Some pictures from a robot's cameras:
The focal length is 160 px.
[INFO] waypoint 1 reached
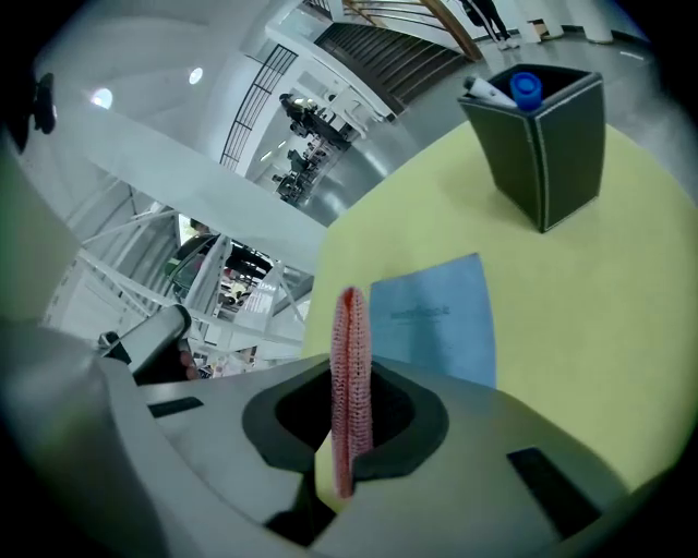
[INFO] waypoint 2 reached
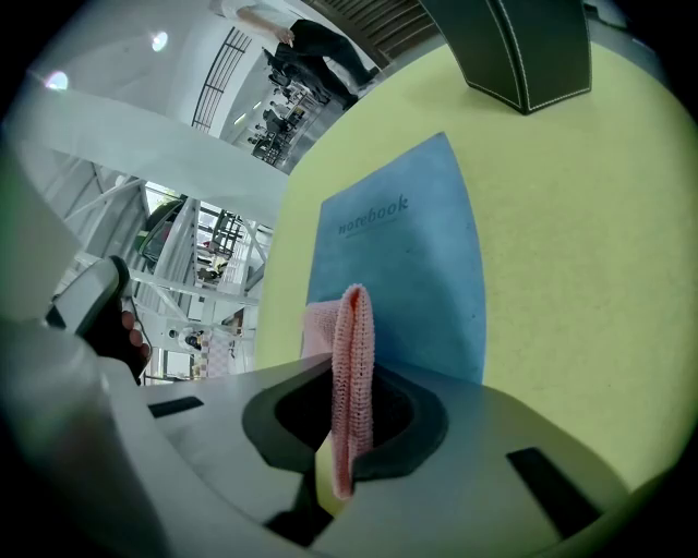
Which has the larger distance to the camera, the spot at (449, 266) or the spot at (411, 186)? spot at (411, 186)
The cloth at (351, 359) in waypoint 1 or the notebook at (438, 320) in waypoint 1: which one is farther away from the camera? notebook
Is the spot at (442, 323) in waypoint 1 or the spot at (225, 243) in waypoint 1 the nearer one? spot at (442, 323) in waypoint 1
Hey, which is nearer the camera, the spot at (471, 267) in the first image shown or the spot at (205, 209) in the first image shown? spot at (471, 267) in the first image shown
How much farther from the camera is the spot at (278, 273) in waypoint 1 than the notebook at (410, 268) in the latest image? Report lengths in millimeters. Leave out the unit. 879
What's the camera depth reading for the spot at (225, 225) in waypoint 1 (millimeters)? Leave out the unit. 710
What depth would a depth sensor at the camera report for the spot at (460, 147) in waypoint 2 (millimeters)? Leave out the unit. 96
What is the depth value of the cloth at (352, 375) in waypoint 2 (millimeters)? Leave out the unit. 92
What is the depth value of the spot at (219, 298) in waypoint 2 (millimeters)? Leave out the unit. 650
